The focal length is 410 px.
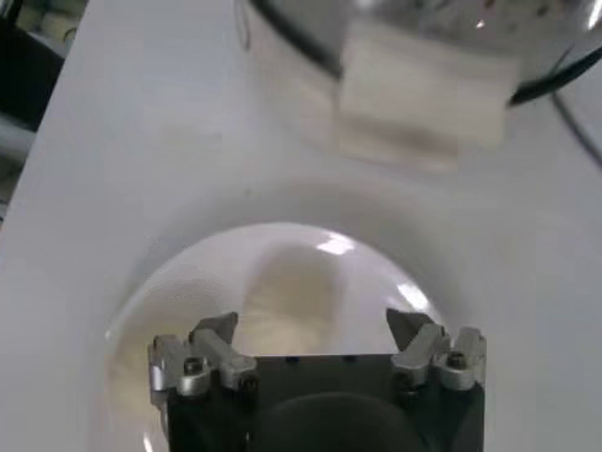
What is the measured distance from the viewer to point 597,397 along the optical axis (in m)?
0.372

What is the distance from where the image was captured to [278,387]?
0.493 ft

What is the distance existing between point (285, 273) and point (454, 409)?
0.229m

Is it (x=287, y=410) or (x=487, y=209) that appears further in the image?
(x=487, y=209)

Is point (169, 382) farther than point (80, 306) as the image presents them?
No

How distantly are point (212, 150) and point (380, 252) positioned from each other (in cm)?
18.5

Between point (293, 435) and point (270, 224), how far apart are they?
0.233 meters

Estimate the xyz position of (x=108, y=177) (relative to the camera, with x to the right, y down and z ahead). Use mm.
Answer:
(-177, -45, 373)

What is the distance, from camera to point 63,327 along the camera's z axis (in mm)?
351

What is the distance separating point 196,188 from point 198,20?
0.556 ft

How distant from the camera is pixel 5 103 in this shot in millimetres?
778

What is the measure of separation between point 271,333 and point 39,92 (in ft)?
2.508

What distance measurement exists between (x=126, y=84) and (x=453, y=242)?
0.346m

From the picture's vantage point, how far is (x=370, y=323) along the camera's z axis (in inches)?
14.17

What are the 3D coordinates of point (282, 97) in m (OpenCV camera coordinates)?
(-0.018, -0.125, 0.396)

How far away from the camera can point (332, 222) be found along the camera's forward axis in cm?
38.1

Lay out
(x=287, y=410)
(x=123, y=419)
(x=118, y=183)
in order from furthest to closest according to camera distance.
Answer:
(x=118, y=183) → (x=123, y=419) → (x=287, y=410)

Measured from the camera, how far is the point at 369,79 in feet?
0.622

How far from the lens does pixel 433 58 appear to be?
0.183 metres

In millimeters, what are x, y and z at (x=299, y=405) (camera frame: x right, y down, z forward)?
(0, 62, 137)

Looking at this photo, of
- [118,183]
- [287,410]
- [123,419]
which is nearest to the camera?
[287,410]

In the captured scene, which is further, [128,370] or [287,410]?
[128,370]

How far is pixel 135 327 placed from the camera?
1.093ft
